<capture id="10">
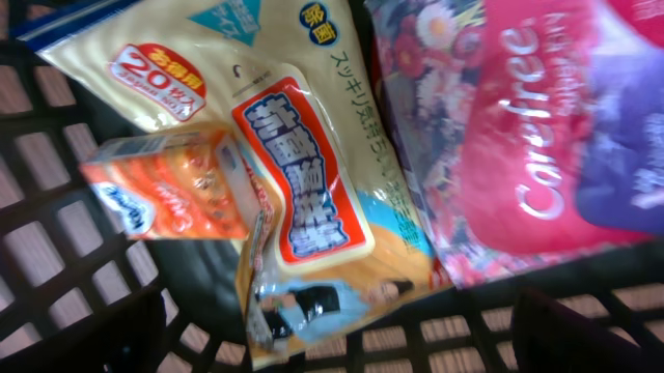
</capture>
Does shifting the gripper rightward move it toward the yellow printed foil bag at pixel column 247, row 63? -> No.
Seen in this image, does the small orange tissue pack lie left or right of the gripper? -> Left.
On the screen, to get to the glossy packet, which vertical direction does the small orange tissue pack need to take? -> Up.
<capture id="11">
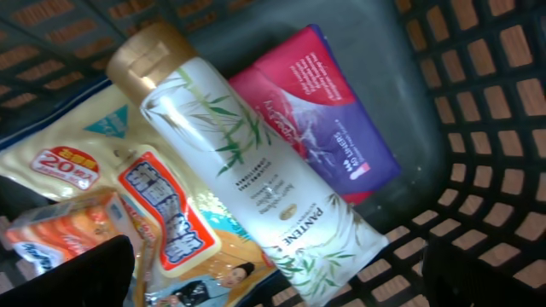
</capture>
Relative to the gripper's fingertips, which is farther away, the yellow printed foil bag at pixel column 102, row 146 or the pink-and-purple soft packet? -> The yellow printed foil bag.
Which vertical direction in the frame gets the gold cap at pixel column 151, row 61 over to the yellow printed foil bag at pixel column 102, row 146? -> Down.
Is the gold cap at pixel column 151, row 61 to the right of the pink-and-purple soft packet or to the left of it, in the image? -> Left.
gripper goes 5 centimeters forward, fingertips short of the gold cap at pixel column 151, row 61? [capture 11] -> Yes.
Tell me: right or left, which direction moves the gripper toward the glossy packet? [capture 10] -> Right.
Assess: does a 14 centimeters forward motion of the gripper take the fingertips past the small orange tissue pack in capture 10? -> Yes.
